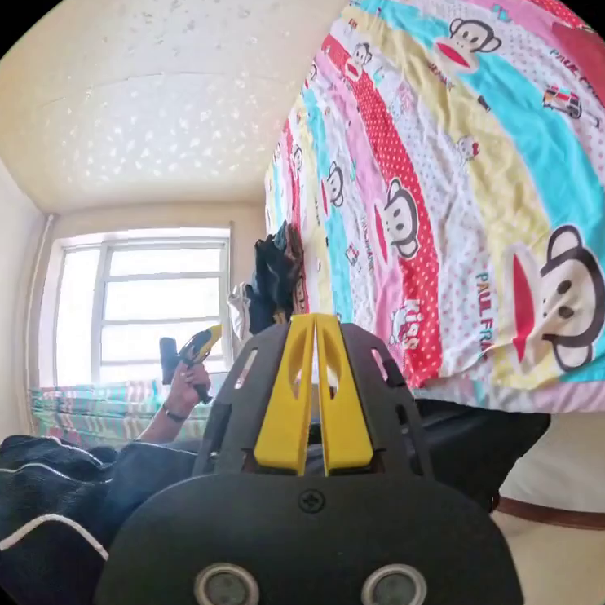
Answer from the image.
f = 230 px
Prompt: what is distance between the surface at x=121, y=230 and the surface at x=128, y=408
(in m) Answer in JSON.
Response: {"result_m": 1.46}

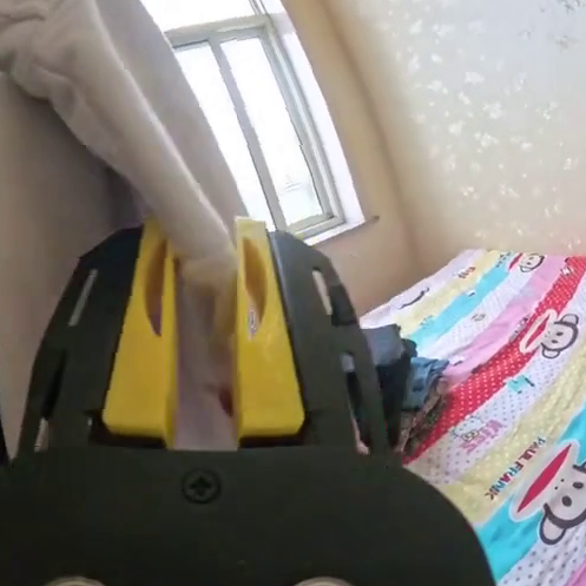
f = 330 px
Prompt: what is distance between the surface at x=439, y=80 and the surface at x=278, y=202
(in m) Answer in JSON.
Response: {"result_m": 0.96}

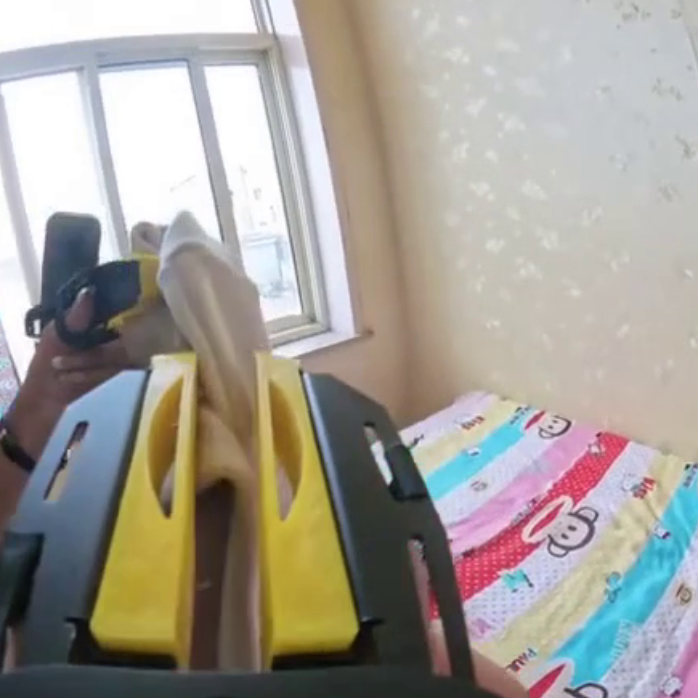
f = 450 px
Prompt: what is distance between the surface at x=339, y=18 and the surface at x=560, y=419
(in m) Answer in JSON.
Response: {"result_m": 1.69}

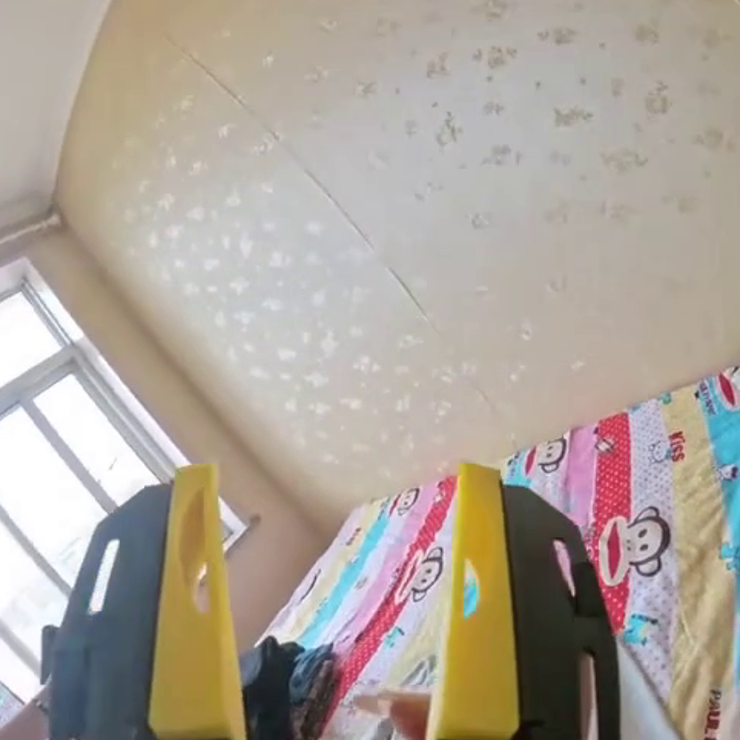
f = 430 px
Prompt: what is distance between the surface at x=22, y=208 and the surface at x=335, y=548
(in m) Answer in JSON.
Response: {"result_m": 2.30}

